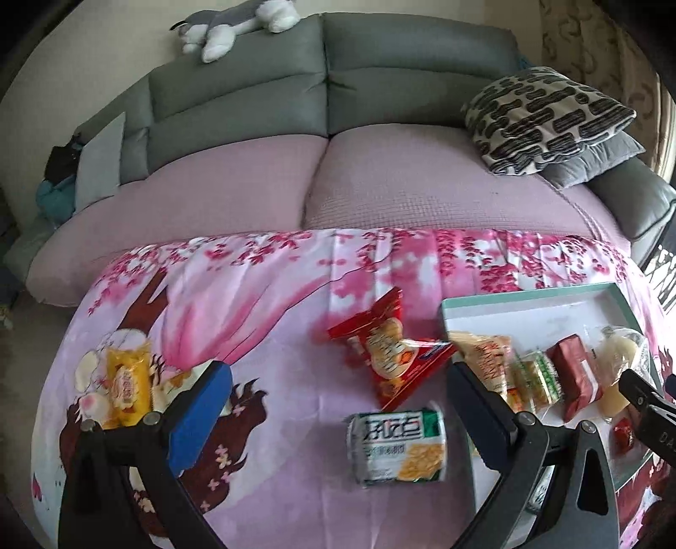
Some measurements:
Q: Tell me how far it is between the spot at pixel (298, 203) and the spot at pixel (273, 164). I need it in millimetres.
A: 186
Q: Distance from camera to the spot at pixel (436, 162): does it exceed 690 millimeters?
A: no
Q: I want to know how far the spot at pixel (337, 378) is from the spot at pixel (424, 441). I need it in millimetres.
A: 91
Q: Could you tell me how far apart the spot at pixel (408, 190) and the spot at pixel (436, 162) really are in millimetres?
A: 129
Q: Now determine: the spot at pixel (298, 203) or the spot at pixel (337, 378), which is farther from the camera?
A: spot at pixel (298, 203)
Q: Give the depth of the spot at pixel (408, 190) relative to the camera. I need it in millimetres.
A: 391
